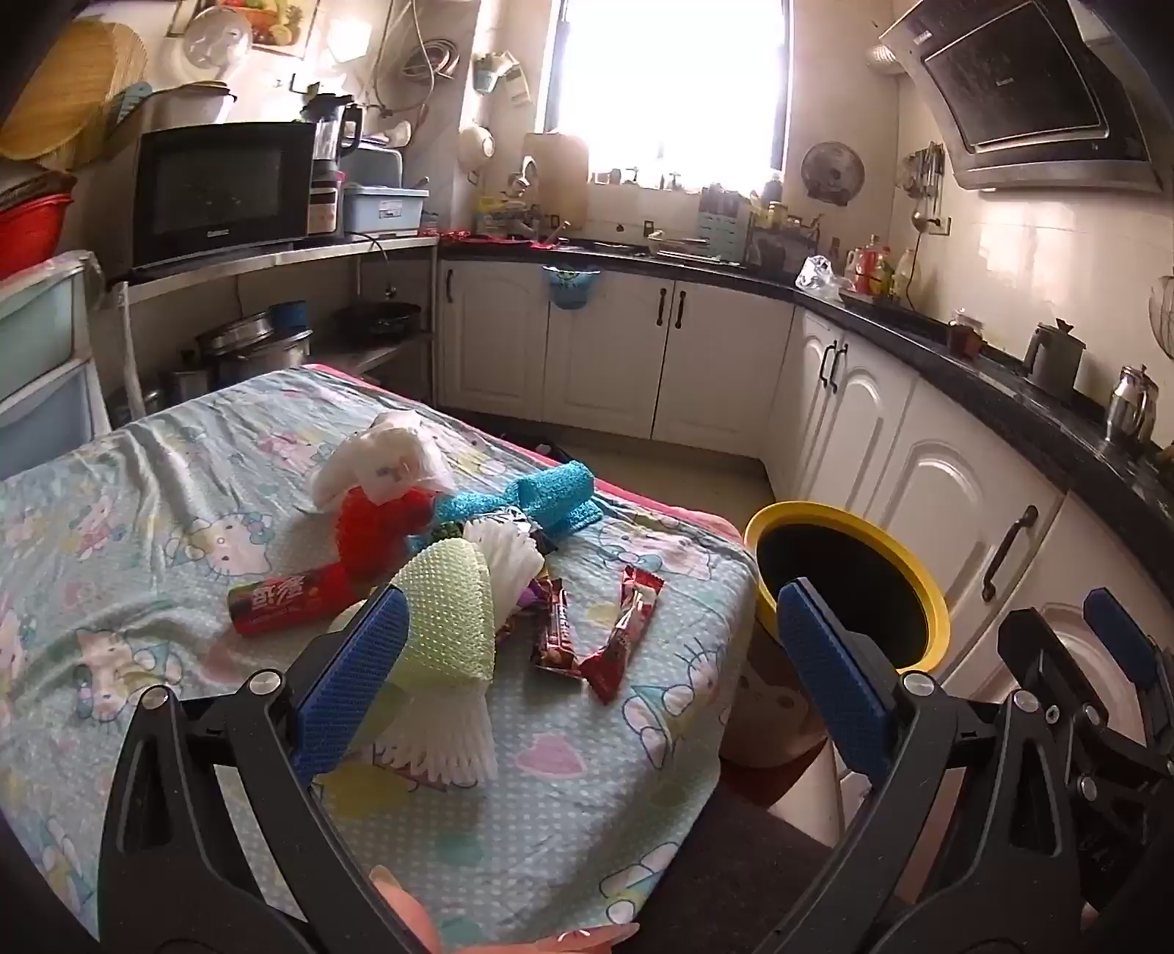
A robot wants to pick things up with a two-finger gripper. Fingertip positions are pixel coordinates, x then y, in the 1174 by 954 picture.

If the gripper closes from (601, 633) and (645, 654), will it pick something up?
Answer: Yes

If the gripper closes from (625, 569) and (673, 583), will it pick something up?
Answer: No

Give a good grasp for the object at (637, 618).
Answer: [[586, 623], [666, 647]]

